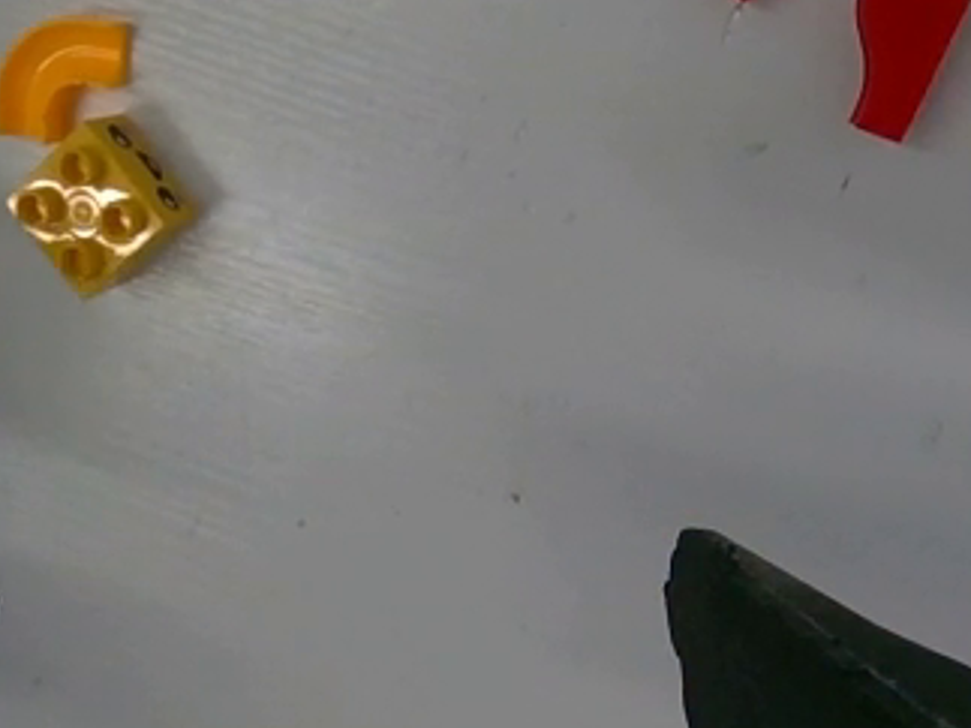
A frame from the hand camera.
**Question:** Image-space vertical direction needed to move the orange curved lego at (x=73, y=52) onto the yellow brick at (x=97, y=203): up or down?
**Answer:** down

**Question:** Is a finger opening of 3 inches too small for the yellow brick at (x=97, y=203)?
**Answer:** no

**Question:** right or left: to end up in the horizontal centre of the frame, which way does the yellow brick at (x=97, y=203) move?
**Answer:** right

